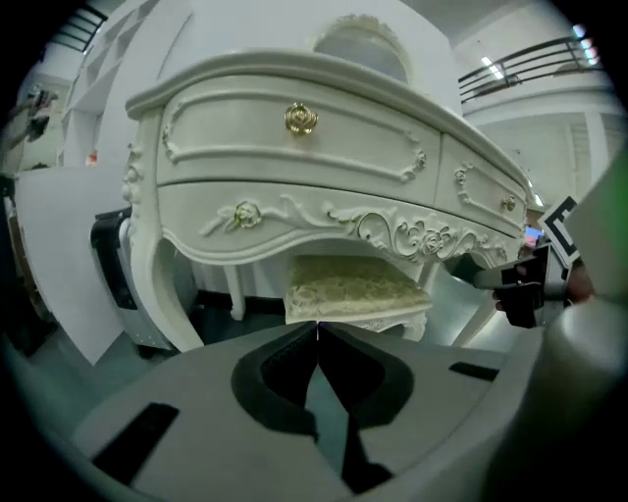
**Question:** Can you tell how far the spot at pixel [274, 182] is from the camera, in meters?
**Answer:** approximately 0.148 m

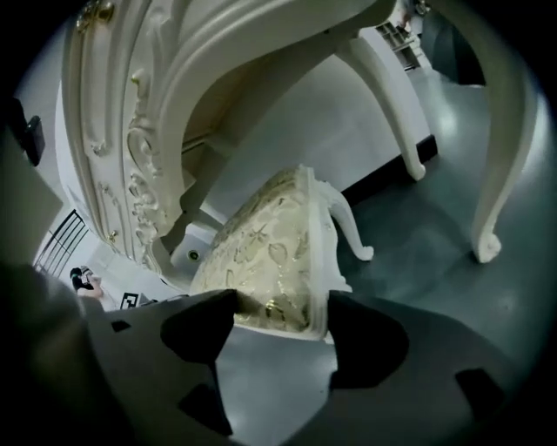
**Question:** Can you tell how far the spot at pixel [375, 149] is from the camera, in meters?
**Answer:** approximately 0.409 m

